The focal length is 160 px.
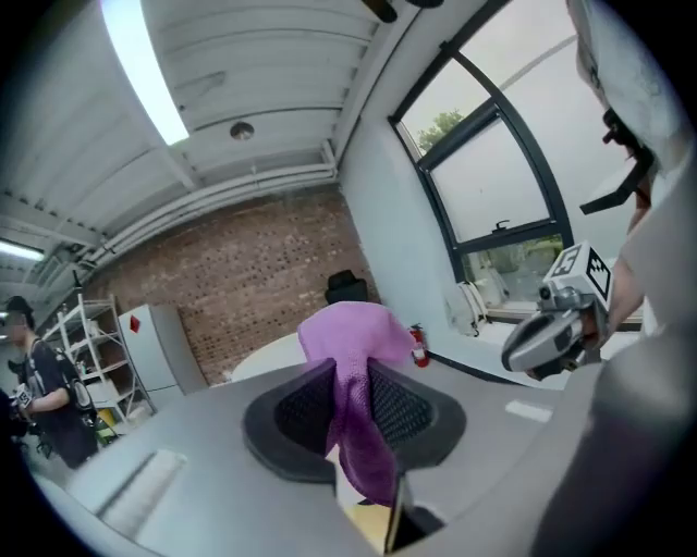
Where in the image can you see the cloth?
(354,358)

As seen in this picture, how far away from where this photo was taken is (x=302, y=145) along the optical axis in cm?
172.7

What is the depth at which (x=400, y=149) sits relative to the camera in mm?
1324

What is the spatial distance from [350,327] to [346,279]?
173.6 cm

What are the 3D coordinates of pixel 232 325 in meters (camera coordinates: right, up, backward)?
(-1.395, -0.595, -1.712)

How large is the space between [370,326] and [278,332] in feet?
6.792

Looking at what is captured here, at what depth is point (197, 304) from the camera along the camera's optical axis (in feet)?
5.212

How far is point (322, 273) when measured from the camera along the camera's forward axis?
83.34 inches

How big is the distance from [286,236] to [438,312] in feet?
6.320

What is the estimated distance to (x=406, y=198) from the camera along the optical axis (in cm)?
131.4

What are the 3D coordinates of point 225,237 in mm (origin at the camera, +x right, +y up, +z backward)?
(-1534, 498, -1768)

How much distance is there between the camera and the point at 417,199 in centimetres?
130.4

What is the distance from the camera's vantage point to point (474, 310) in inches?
41.61

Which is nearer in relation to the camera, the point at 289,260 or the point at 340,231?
the point at 289,260

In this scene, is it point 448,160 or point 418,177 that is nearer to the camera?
point 448,160

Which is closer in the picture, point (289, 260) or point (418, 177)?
point (418, 177)

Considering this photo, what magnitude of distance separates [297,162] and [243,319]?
7.333ft

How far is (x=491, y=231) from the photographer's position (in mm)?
978

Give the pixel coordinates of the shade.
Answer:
[261, 354]
